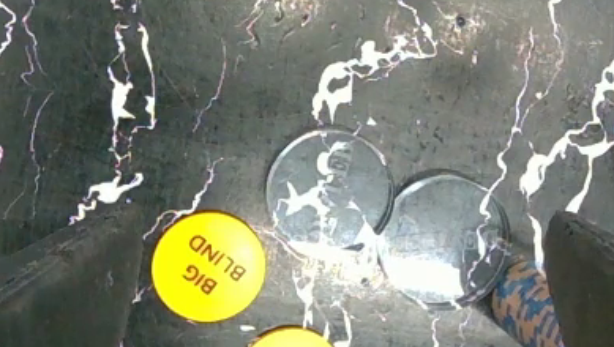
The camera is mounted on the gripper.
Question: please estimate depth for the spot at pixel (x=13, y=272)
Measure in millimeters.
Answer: 106 mm

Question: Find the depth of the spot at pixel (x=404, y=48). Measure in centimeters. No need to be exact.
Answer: 30 cm

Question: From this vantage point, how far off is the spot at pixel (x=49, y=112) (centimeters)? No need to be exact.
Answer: 29 cm

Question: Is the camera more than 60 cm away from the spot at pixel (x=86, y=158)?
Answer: No

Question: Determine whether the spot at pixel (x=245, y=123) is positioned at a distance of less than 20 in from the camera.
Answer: Yes

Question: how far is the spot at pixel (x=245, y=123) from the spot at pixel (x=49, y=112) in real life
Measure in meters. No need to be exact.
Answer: 0.08 m

